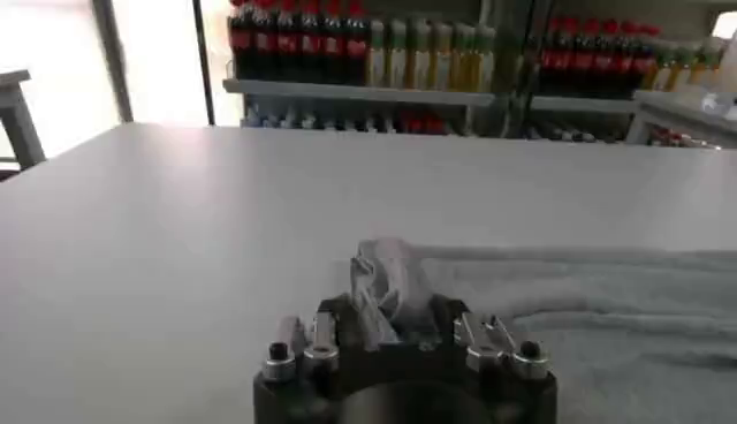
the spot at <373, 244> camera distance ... 10.5 in
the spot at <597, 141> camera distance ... 54.5 in
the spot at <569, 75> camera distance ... 50.4 in
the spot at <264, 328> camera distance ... 8.4 in
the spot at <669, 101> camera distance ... 40.1 in
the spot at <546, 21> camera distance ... 42.1 in
